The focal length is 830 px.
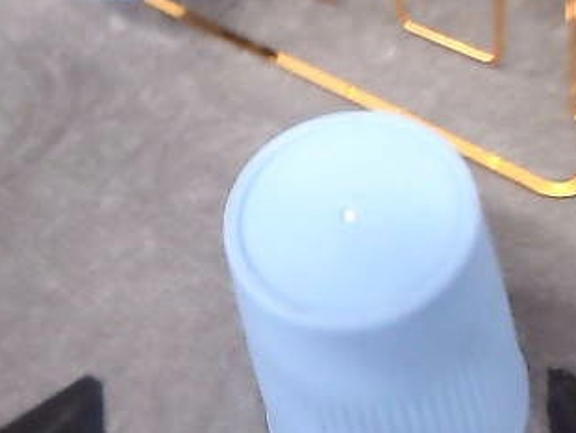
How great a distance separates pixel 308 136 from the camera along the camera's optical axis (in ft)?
0.63

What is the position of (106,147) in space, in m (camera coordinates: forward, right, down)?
(0.346, -0.074, -0.028)

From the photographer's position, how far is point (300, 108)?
33.6 centimetres

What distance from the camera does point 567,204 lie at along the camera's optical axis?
0.29m

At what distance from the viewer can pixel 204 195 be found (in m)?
0.32

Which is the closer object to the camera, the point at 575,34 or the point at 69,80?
the point at 575,34

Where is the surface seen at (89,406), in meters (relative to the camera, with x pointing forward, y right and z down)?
(0.117, -0.027, 0.026)

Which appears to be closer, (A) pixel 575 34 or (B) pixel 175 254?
(A) pixel 575 34

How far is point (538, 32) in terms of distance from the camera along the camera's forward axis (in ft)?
1.09

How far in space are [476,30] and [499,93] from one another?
3.5 centimetres

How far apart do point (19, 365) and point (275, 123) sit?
13.1 cm

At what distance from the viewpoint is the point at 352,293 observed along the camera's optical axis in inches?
6.62

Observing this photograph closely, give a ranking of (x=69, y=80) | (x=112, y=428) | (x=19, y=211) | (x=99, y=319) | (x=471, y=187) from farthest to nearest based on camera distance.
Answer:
(x=69, y=80), (x=19, y=211), (x=99, y=319), (x=112, y=428), (x=471, y=187)

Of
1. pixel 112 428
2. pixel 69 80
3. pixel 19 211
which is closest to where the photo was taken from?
pixel 112 428

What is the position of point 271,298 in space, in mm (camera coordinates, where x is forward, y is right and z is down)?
(170, -3, 17)

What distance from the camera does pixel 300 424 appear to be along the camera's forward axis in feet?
0.69

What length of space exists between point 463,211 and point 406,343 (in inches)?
1.17

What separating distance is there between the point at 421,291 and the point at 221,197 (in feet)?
0.54

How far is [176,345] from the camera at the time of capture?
29.1 centimetres

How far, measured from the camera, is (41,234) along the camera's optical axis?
0.33 metres

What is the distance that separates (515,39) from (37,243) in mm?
204

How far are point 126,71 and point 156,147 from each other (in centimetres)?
4.7

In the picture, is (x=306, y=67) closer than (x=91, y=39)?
Yes
